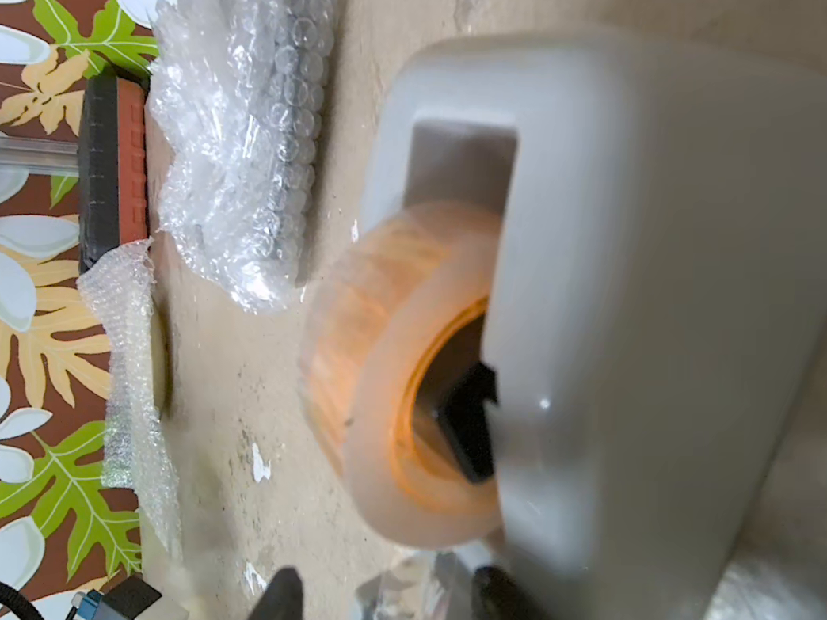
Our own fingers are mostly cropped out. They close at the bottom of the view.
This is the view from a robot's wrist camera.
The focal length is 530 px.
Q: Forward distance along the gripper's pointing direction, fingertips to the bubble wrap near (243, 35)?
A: Roughly 14.5 cm.
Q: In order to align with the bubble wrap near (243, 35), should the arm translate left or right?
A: Left.
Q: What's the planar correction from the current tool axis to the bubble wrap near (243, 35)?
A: Left: 5.2 cm and up: 8.1 cm.
